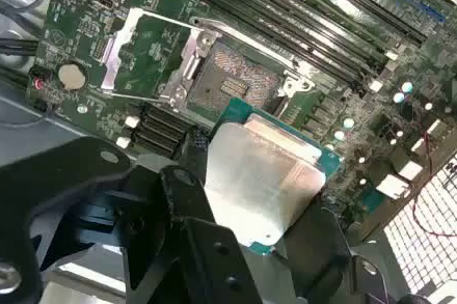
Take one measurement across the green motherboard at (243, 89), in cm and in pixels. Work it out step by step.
Actual span ≈ 32.9 cm
Edges: (28, 89), (452, 89)
Span in pixels = 452 − 28 = 424 px
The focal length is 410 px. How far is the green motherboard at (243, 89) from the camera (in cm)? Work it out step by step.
Distance = focal length × actual span / span in pixels = 410 × 32.9 / 424 = 31.8 cm
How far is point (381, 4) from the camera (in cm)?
27.9
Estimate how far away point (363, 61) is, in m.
0.300
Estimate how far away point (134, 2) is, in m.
0.285
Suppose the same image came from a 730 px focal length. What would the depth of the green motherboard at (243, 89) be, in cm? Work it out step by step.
Distance = focal length × actual span / span in pixels = 730 × 32.9 / 424 = 56.6 cm
